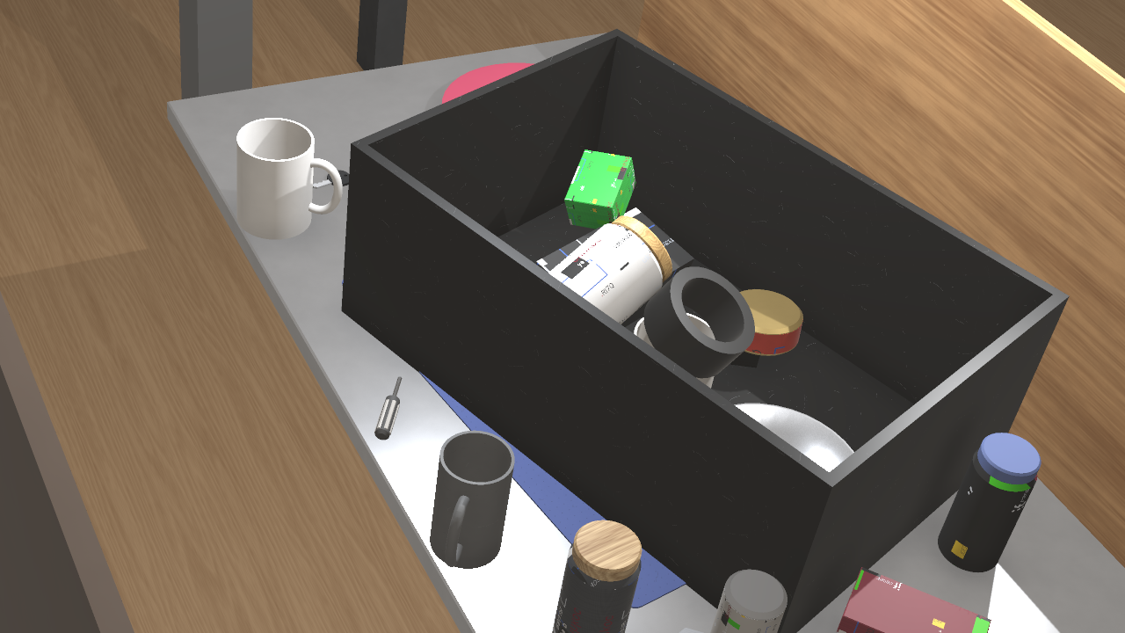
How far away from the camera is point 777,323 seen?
166.4 centimetres

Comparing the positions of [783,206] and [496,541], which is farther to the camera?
[783,206]

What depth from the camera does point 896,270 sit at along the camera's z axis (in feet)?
5.39

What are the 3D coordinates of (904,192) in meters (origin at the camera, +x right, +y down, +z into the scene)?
(0.400, -0.145, 1.826)

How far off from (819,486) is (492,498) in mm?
293

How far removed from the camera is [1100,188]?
155.9 centimetres

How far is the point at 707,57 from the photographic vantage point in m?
2.13

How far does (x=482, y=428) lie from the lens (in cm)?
158.3

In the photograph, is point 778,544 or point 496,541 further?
point 496,541

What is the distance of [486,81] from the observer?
2061 millimetres

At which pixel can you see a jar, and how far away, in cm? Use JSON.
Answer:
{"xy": [989, 502], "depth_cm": 145.9}

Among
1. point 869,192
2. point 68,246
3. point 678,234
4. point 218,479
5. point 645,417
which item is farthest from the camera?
point 68,246

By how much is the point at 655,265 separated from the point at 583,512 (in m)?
0.25

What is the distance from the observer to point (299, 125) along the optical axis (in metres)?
1.76

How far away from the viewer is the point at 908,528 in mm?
1542

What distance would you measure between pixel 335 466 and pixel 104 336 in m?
0.51

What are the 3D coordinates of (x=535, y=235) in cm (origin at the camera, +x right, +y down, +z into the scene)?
(-3.2, -9.6, 183.9)

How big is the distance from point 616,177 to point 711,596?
0.51 metres
